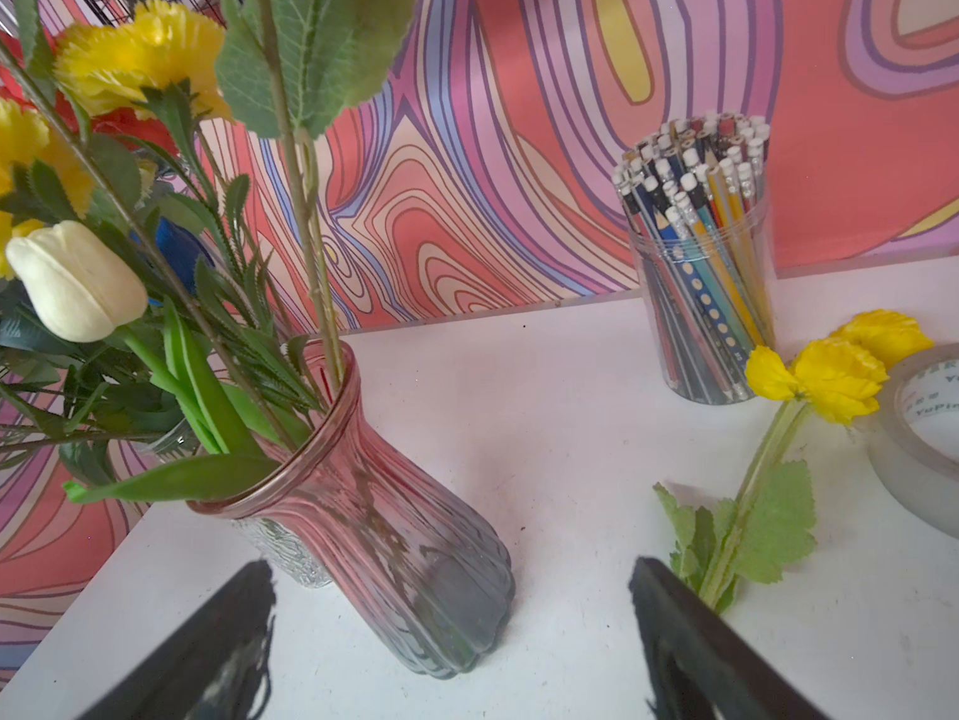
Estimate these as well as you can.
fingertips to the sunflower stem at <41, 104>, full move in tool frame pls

left: 0.176 metres, up: 0.092 metres, forward: 0.137 metres

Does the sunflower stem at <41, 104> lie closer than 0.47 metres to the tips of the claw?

yes

